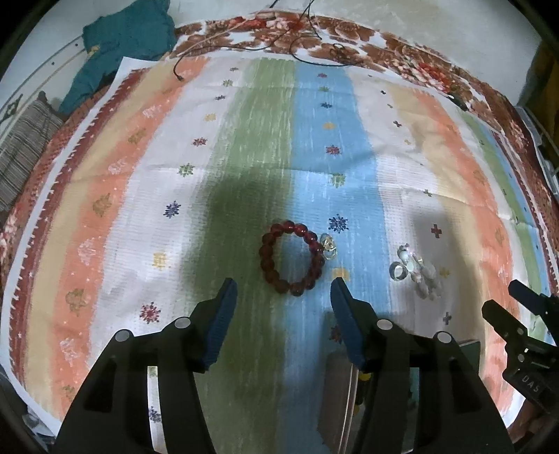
The camera is separated from the striped cloth at <349, 168> by 10.5 inches.
The range from the camera to the spot at <151, 77> is 14.4 inches.
From the viewpoint of this photo, the spot at <392, 390> is 1.7 inches away.
From where the picture was taken, the spot at <312, 268> is about 8.3 inches away.
Out of the spot at <260, 155> and the spot at <313, 302>, closest to the camera is the spot at <313, 302>.
The spot at <173, 275> is at a depth of 7.6 inches.
The spot at <296, 238> is at a depth of 8.7 inches.
